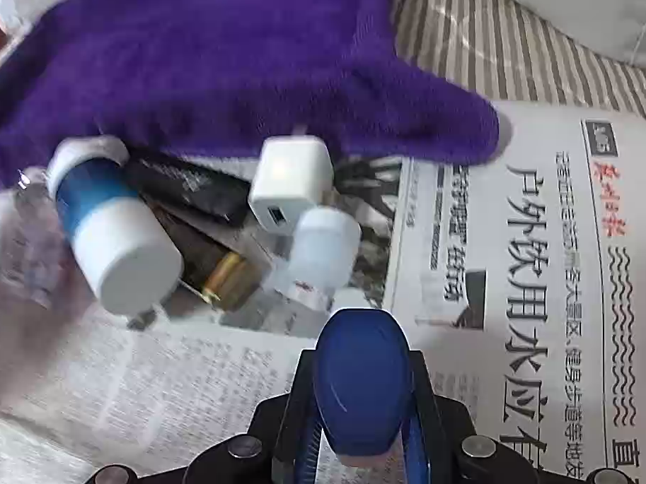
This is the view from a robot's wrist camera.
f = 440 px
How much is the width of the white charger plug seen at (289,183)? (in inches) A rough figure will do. Looks like 1 inch.
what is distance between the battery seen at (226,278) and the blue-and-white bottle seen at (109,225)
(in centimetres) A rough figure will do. About 5 centimetres.
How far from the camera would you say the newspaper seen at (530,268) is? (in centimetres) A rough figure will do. Maybe 15 centimetres.
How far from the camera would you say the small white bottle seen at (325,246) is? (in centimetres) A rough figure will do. 15 centimetres or so.
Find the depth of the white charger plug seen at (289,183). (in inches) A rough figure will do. Estimated at 6 inches.
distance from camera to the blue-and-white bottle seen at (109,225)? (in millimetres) Maybe 132 millimetres.
